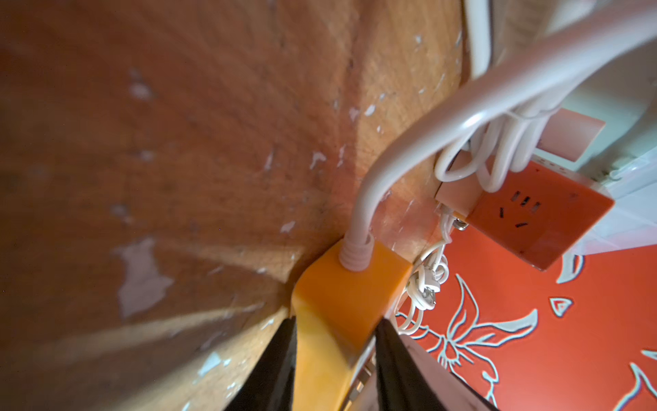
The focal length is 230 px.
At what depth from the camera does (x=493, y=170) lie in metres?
0.158

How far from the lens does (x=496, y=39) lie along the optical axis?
0.320 feet

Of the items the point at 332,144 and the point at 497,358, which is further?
the point at 497,358

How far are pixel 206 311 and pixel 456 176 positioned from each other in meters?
0.181

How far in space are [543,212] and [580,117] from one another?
0.207 feet

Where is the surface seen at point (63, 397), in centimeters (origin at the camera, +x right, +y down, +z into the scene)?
(-5.6, 3.9, 4.8)

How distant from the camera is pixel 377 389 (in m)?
0.073

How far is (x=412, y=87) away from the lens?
0.085m

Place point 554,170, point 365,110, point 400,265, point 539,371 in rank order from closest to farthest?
point 365,110, point 400,265, point 554,170, point 539,371

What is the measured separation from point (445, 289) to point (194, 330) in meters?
0.668

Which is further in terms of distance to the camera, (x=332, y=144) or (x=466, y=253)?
(x=466, y=253)

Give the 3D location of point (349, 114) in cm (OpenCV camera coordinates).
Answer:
(0.5, -2.3, 6.7)

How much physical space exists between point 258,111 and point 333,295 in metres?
0.061

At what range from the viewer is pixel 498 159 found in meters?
0.146

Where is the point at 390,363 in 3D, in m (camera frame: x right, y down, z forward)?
(0.018, 0.047, 0.070)

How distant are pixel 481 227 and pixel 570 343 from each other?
54.2 centimetres

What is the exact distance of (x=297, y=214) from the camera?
0.074 m

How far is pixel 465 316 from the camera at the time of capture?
57.8cm

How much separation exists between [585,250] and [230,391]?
0.597 metres

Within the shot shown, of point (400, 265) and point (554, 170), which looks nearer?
point (400, 265)

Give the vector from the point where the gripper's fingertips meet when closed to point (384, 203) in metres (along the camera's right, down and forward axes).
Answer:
(0.028, -0.048, 0.026)

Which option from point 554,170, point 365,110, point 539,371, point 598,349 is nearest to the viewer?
point 365,110

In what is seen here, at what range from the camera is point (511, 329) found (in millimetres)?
529

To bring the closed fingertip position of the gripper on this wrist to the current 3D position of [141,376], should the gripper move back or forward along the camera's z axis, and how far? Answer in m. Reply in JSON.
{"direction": "back", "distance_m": 0.034}

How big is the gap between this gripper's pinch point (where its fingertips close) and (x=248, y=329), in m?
0.033

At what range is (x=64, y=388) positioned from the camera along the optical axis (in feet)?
0.154

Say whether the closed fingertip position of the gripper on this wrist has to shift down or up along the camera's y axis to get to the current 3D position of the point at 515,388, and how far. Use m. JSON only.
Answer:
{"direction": "down", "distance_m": 0.346}
